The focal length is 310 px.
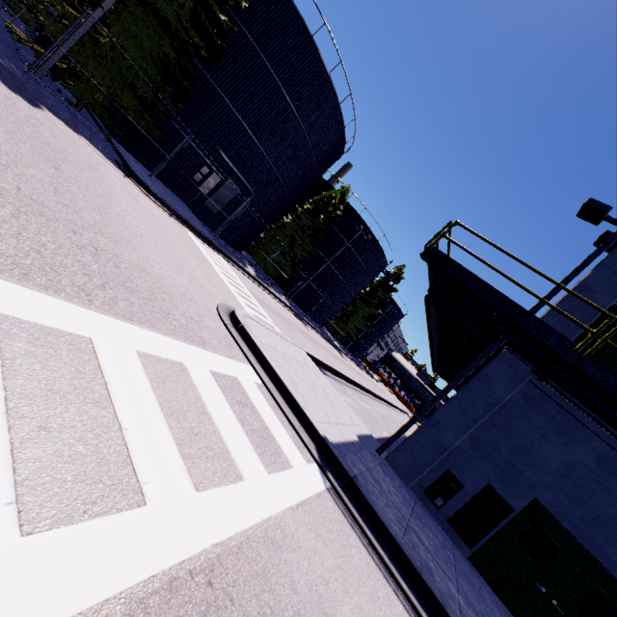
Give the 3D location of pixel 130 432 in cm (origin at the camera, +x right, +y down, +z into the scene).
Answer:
(-161, 112, 279)

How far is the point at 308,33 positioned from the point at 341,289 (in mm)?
25020

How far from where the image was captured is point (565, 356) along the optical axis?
6.36 metres

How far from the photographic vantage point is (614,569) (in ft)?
23.3

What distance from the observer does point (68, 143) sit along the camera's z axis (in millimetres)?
8797

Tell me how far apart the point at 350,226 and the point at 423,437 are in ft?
95.8

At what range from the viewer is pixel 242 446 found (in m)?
4.09

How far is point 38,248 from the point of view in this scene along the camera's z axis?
12.4ft

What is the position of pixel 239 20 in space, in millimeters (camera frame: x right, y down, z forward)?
(-3708, -15479, 16594)

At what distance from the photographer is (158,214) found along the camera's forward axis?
449 inches

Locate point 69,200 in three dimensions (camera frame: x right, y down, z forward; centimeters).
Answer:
(-442, -201, 572)

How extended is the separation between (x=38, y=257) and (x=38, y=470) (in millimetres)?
2755

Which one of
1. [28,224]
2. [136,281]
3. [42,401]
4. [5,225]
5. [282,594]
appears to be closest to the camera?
[42,401]

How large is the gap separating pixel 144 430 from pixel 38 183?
493 cm

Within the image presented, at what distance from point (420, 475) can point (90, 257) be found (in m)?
9.60

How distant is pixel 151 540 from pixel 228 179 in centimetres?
1844

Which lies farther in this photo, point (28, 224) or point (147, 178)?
point (147, 178)

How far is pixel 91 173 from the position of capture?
27.2ft

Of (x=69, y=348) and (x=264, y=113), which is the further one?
(x=264, y=113)

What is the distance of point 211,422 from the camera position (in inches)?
155

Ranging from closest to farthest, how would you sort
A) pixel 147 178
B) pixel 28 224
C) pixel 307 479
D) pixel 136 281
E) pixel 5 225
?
pixel 5 225 < pixel 28 224 < pixel 307 479 < pixel 136 281 < pixel 147 178

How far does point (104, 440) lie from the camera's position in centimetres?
252
